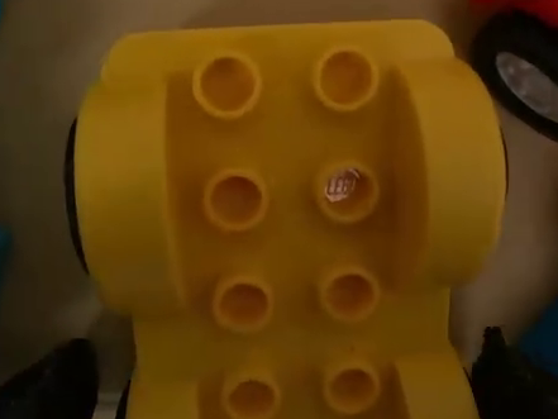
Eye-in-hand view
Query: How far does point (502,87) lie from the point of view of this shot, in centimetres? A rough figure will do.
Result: 9 centimeters.
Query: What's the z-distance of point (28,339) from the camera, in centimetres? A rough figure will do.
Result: 10 centimeters.
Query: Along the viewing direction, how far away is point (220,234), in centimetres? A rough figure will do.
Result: 7 centimeters.
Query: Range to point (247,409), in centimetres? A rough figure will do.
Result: 8 centimeters.
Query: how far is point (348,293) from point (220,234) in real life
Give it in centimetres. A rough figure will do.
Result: 2 centimeters.
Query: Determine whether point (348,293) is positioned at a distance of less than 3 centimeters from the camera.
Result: Nope.
